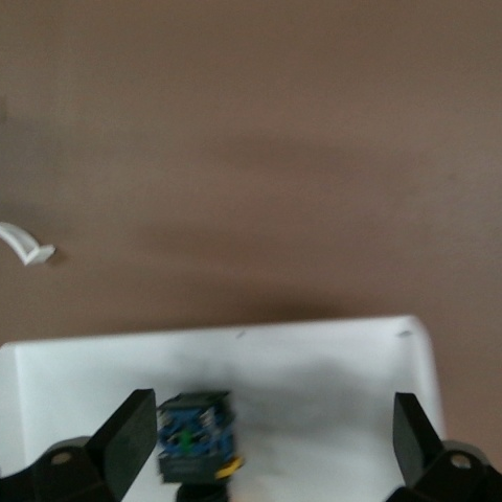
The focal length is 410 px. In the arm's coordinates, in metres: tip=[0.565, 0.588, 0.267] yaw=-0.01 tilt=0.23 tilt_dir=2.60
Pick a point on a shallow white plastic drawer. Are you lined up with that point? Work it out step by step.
Shallow white plastic drawer: pixel (324, 386)
Where the gripper would land: (306, 359)
Offset right in the picture ≈ 0.009 m
Offset up in the picture ≈ -0.016 m
Picture right, in the arm's axes = (cos(yaw), sin(yaw)) = (cos(-0.01), sin(-0.01)) = (1.000, -0.010)
Picture up, in the arm's axes = (-sin(yaw), cos(yaw)) = (0.010, 1.000)
Move = offset right × picture right + offset up × picture up = 0.009 × (1.000, -0.010) + (-0.016) × (0.010, 1.000) = (0.009, -0.016) m
Goal = tip + move = (0.565, 0.588) + (0.009, -0.016) = (0.574, 0.572) m
Distance to move = √(0.009² + (-0.016)²) = 0.018 m
Lined up (within 0.02 m)? 0.018 < 0.02, so yes
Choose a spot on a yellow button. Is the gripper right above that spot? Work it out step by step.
Yellow button: pixel (197, 433)
Where the gripper would land: (306, 359)
Offset right in the picture ≈ -0.060 m
Offset up in the picture ≈ -0.039 m
Picture right, in the arm's axes = (cos(yaw), sin(yaw)) = (cos(-0.01), sin(-0.01)) = (1.000, -0.010)
Picture up, in the arm's axes = (-sin(yaw), cos(yaw)) = (0.010, 1.000)
Move = offset right × picture right + offset up × picture up = -0.060 × (1.000, -0.010) + (-0.039) × (0.010, 1.000) = (-0.060, -0.038) m
Goal = tip + move = (0.565, 0.588) + (-0.060, -0.038) = (0.505, 0.550) m
Distance to move = √((-0.060)² + (-0.038)²) = 0.071 m
Lined up (within 0.02 m)? 0.071 ≥ 0.02, so no
